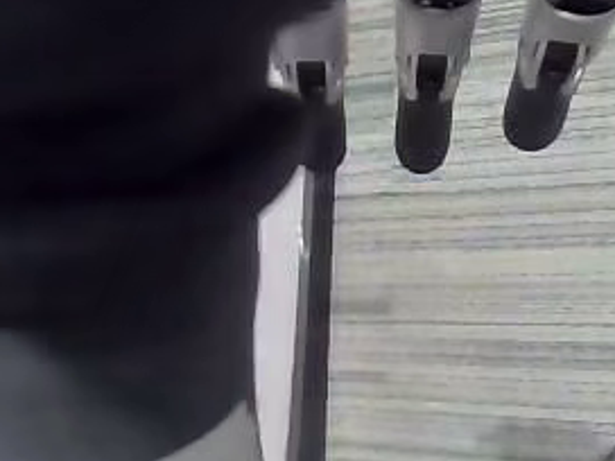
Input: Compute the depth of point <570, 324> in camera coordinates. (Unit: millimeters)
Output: Point <570, 324> appears at a camera distance of 569 millimeters.
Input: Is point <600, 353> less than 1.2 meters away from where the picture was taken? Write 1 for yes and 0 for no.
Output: 1
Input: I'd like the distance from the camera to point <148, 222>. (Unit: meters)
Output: The depth of point <148, 222> is 0.054 meters.
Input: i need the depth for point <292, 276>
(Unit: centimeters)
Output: Point <292, 276> lies at roughly 65.2 centimeters from the camera.
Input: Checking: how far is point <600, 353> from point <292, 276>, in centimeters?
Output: distance from point <600, 353> to point <292, 276> is roughly 28.5 centimeters
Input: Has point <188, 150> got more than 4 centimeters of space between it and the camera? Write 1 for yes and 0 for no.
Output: 1
